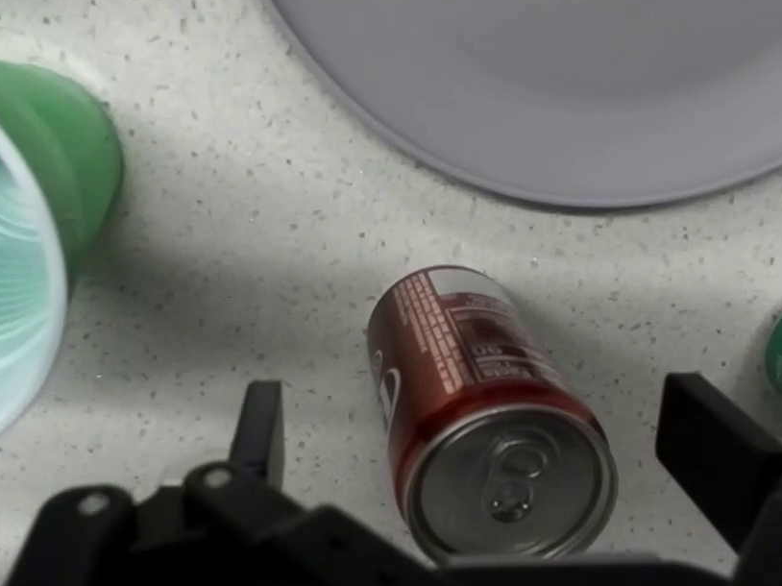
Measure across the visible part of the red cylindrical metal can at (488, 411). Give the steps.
True span ≈ 5.1 cm
Opposite edges: (386, 432), (574, 395)
Span in the image = √((574 - 386)² + (432 - 395)²) = 192 px
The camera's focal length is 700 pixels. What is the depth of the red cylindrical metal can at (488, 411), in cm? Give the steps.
Distance from the camera = focal length · true span / span in the image = 700 · 5.1 / 192 = 18.6 cm
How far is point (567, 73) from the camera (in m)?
0.235
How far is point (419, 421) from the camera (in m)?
0.184
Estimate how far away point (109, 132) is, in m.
0.232
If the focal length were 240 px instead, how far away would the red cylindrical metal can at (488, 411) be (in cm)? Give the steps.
Distance from the camera = focal length · true span / span in the image = 240 · 5.1 / 192 = 6.4 cm
